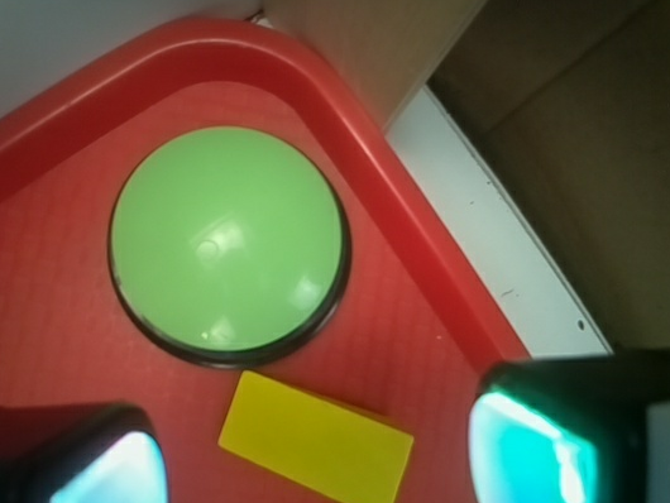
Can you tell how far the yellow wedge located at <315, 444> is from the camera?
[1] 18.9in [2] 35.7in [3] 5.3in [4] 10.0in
[3] 5.3in
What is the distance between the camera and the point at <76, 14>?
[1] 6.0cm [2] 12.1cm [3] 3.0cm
[2] 12.1cm
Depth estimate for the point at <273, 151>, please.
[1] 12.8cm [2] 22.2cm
[1] 12.8cm
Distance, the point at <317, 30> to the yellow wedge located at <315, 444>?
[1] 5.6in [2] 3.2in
[1] 5.6in
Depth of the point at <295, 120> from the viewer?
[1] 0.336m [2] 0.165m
[2] 0.165m
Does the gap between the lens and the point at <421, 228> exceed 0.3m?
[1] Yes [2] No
[2] No
